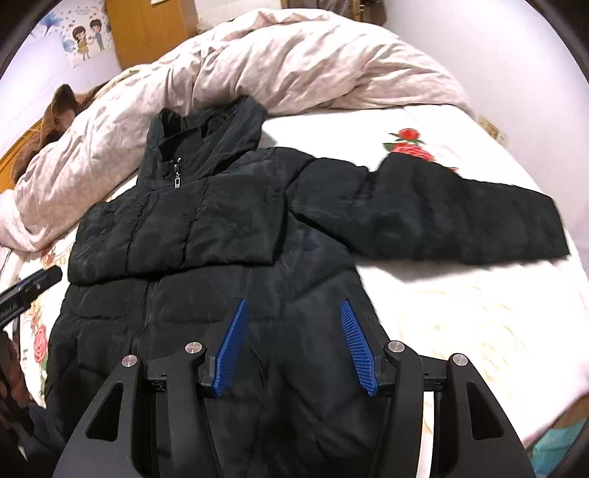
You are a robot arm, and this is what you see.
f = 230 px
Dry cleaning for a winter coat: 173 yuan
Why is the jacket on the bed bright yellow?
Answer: The jacket isn't yellow; it's black.
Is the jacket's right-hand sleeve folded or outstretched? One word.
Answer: Outstretched
Please report the distance between the lens and the surface at (x=283, y=286).
Answer: Approximately 21.0 centimeters
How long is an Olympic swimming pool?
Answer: An Olympic swimming pool is 50 metres long.
Tell me the distance from the camera to the zip at (x=148, y=315).
Answer: Approximately 21.3 centimeters
Check whether the distance from the camera to the surface at (x=288, y=437) exceeds 34 centimeters. Return a boolean.
Answer: False
Need depth of the surface at (x=270, y=249) from the camera.
Answer: Approximately 23.3 centimeters
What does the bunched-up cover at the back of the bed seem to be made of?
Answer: It seems to be made of soft, padded fabric.
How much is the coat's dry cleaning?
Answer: 173 yuan
